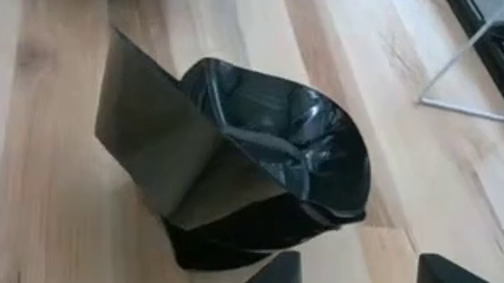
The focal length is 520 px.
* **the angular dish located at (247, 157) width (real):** 0.108 m
